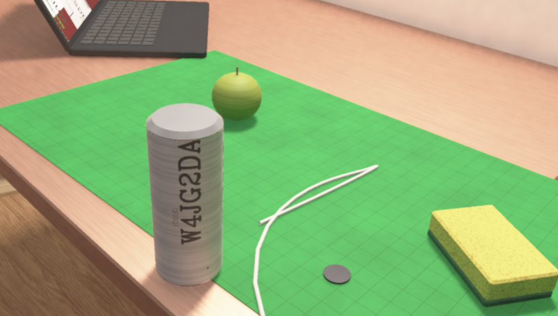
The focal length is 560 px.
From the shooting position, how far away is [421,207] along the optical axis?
544 millimetres

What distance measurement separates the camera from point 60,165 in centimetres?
57.4

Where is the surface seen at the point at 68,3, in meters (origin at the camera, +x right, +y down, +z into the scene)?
(-0.344, -0.253, 0.912)

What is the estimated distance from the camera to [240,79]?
661mm

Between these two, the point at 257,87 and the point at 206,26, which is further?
the point at 206,26

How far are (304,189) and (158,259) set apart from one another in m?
0.186

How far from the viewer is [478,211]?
19.58 inches

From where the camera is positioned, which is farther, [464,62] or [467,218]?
[464,62]

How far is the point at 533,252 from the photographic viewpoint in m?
0.449

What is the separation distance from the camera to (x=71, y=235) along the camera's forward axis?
19.87 inches

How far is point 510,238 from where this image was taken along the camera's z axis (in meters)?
0.464

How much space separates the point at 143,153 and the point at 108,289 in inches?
45.94

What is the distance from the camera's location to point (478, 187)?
0.584 meters

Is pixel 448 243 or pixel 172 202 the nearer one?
pixel 172 202

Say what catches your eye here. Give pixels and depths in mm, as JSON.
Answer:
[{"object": "sponge", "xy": [492, 255], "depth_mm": 442}, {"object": "laptop", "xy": [126, 26], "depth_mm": 960}, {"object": "can", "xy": [186, 191], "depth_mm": 383}]

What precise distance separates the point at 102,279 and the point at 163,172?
1.422m

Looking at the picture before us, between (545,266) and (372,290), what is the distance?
0.136m

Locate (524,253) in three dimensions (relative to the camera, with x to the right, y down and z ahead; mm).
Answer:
(197, 77, 447)
